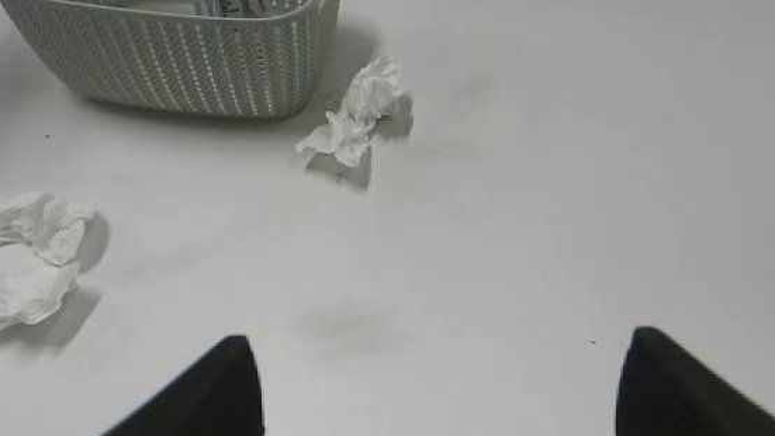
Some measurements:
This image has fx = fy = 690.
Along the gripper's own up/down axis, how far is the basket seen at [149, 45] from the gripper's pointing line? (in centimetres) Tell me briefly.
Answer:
Target offset 1.1 centimetres up.
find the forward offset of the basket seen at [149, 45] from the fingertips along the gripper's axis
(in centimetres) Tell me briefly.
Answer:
I'd say 32.5 centimetres.
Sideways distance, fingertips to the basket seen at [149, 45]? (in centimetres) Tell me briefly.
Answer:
It comes to 16.7 centimetres left.
